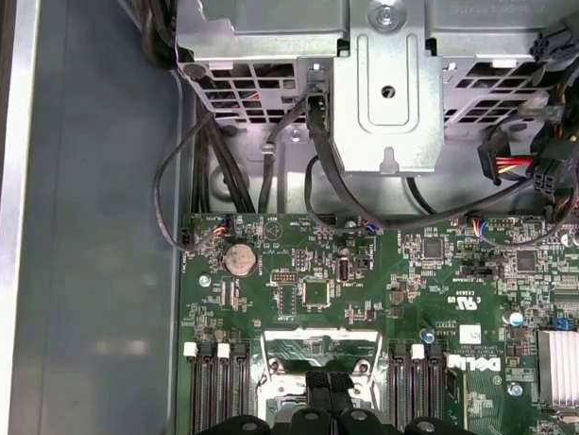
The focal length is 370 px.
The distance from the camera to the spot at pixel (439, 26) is 16.6 cm.
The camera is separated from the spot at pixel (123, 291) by 17.4 cm.
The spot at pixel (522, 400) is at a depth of 22.3 cm.
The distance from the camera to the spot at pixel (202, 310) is 24.0 cm.
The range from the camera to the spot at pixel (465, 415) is 19.8 cm.
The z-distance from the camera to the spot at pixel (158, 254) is 21.5 cm.
